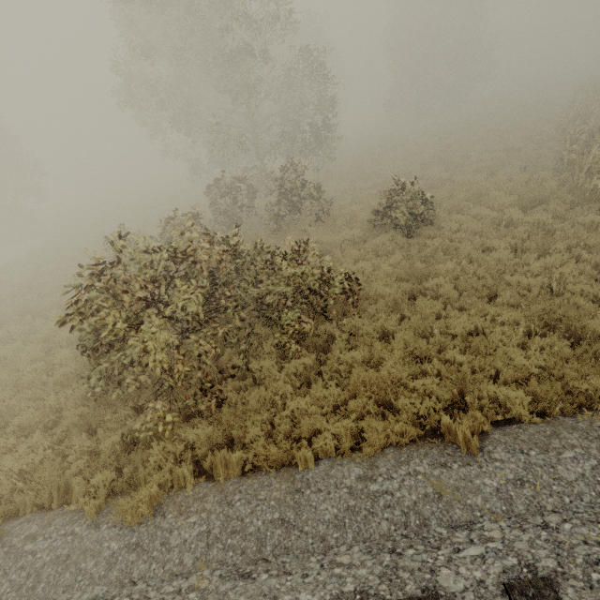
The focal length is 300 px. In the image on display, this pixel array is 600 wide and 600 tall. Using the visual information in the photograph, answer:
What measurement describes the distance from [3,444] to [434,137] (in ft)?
107

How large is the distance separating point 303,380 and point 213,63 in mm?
19326

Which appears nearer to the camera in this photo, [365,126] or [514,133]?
[514,133]

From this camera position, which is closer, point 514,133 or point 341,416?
point 341,416

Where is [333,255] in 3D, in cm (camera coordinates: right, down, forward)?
(122, -163, 1101)

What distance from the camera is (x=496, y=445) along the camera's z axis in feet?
13.5

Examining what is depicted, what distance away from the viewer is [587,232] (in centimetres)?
872

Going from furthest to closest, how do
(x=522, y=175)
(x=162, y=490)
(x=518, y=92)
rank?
(x=518, y=92) → (x=522, y=175) → (x=162, y=490)

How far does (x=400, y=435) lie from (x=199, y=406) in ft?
12.1

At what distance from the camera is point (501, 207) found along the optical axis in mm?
10930

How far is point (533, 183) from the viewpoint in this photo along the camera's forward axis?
12.7m

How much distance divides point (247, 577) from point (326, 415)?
263 cm

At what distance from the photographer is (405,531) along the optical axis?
3508 millimetres

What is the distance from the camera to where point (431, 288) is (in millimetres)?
7969

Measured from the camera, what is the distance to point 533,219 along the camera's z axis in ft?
30.9

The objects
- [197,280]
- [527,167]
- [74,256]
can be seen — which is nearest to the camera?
[197,280]

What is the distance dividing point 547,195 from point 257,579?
13.9 m

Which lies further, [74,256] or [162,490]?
[74,256]

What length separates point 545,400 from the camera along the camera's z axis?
14.8ft

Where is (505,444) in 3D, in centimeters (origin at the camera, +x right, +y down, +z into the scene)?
(281, 197, 409)

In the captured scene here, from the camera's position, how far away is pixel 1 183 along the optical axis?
101 ft
